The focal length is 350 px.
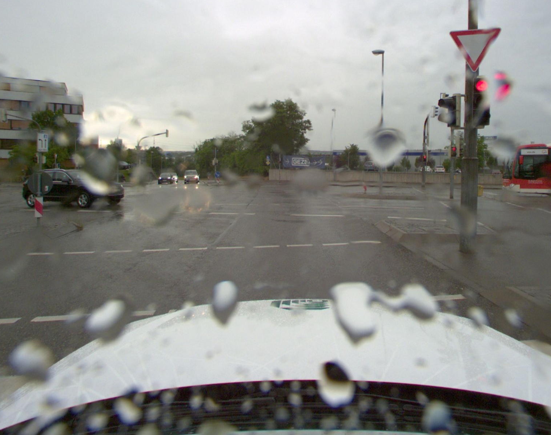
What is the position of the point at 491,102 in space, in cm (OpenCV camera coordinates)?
(384, -199, 582)

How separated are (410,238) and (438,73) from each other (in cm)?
329

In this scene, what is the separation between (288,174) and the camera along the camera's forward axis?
44405 mm

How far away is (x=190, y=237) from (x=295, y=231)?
7.89ft

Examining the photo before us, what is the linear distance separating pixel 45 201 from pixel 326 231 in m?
7.13

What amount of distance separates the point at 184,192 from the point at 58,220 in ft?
54.3

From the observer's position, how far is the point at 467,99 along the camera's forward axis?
5.94 meters

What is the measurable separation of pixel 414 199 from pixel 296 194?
718cm

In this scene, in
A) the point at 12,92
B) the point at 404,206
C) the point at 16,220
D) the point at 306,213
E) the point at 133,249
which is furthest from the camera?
the point at 12,92

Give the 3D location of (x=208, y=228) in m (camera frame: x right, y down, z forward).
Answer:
(-1.72, 0.25, 9.37)

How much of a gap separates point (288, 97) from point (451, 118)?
4447 centimetres

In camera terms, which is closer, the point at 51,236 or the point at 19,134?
the point at 51,236

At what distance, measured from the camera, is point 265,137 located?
5050cm

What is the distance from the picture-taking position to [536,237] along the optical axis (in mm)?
7838

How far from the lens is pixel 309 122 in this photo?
49193 millimetres

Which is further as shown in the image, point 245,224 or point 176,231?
point 245,224

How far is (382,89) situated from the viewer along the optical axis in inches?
733

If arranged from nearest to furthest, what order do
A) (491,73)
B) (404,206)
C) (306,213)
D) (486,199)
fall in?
1. (491,73)
2. (306,213)
3. (404,206)
4. (486,199)

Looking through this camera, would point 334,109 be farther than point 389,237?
Yes

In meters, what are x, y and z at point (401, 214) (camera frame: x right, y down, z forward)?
(4.15, -0.10, 11.46)

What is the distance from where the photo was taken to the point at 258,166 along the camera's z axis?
57.5 metres

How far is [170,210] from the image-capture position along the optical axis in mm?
14253

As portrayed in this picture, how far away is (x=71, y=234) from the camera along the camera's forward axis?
9.58m
